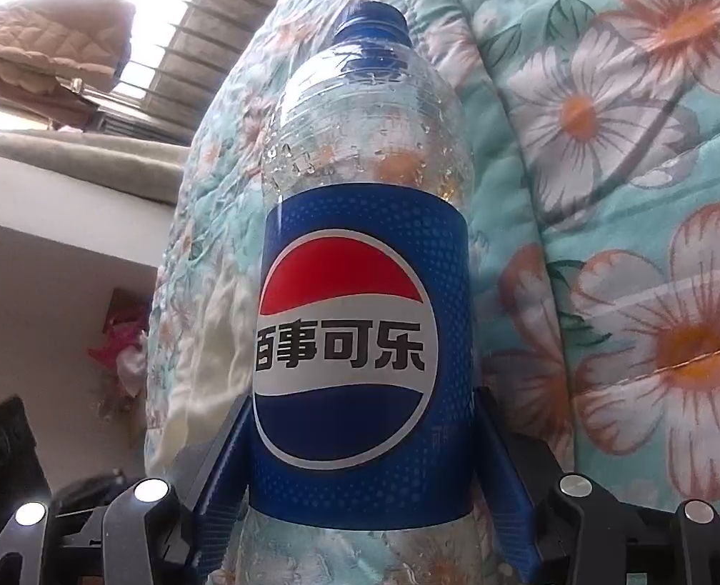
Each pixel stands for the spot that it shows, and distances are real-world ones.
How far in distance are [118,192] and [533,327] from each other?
1584 mm

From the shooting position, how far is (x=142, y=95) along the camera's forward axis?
2133mm

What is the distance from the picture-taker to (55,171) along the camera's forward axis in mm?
1223

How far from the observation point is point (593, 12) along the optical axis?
115mm

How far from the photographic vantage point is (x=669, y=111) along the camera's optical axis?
9.2 centimetres

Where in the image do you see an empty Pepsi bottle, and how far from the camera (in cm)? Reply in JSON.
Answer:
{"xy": [356, 326], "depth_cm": 9.7}

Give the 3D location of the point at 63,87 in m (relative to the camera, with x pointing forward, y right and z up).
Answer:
(1.430, -1.286, 0.890)

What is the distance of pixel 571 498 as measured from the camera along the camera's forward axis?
0.231 feet

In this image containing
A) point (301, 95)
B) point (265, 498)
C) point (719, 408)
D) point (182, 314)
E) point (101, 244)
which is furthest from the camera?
point (101, 244)

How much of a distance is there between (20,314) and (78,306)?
240mm

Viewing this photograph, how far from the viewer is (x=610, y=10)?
0.11 m

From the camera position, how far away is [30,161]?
1.17 meters

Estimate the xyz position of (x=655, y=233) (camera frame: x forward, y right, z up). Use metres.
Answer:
(0.092, 0.075, 0.015)

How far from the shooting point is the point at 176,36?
1.90 metres

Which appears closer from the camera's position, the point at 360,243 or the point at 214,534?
the point at 214,534

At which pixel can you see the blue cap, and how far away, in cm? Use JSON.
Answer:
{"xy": [371, 22], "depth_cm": 13.9}

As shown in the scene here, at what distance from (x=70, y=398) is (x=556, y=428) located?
1791 millimetres

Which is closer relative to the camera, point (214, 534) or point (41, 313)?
point (214, 534)

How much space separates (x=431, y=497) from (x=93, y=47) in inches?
84.04
